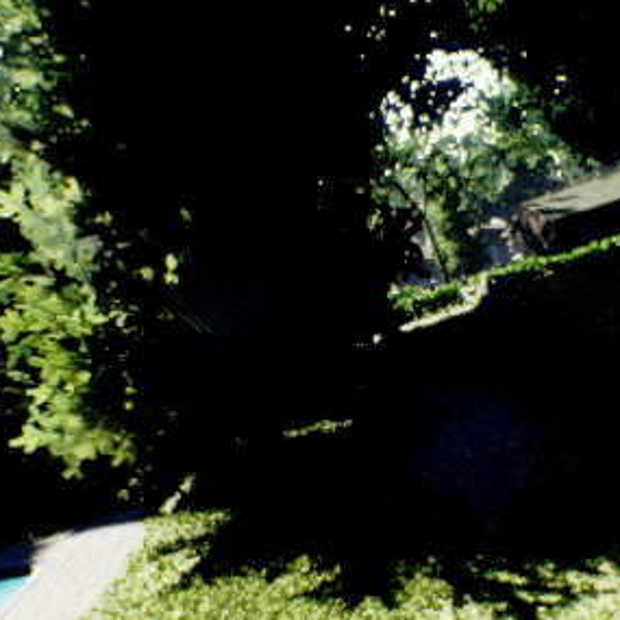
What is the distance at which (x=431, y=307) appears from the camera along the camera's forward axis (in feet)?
192

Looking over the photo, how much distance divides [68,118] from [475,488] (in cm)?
1180

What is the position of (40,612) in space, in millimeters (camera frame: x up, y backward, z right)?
(-6540, -14598, -5747)

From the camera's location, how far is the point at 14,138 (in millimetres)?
16662

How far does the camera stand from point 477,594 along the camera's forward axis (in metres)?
9.30

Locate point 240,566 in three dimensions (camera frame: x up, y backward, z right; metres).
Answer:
(-5.02, -13.11, -1.32)

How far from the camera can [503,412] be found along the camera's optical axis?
740 inches

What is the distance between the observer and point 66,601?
14.8m

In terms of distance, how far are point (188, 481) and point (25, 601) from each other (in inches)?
194

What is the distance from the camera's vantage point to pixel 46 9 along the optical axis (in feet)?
50.1

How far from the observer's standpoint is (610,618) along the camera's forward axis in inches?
305

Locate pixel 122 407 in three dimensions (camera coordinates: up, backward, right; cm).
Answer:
(-236, -1615, -430)

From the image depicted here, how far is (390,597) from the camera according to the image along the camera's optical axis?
32.6ft

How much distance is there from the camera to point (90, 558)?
17.6m
